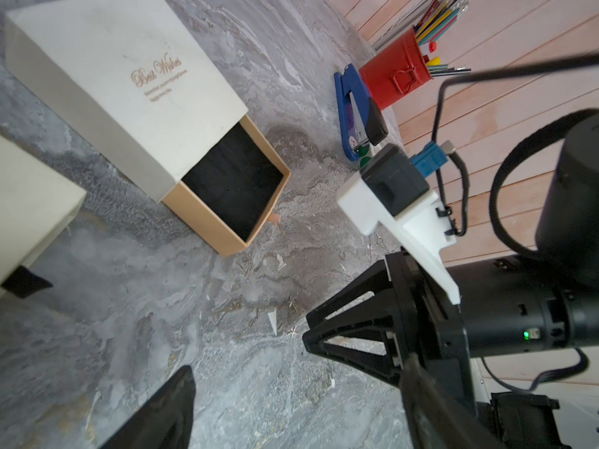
Q1. Estimate the distance from the camera to point (x=311, y=335).
Options: 19.8 cm | 13.1 cm
A1. 19.8 cm

Q2. Depth reading at point (x=366, y=98)?
Options: 19.4 cm | 37.9 cm
A2. 37.9 cm

Q3. Find the depth of point (x=441, y=206).
Options: 3.7 cm | 7.5 cm | 15.2 cm | 31.0 cm
A3. 15.2 cm

